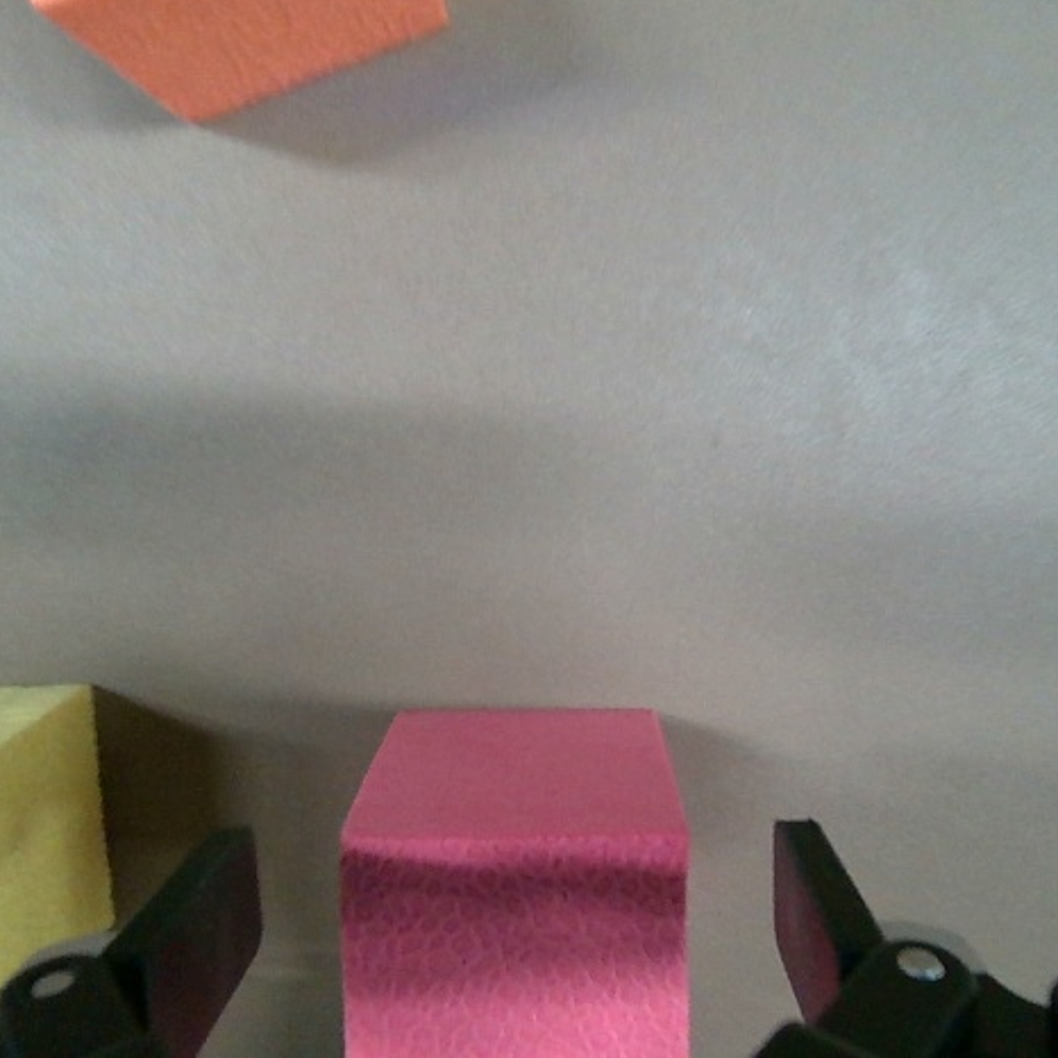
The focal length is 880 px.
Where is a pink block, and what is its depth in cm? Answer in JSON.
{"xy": [516, 843], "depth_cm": 14.5}
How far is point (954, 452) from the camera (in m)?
0.201
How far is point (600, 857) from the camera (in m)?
0.145
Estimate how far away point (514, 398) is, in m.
0.196
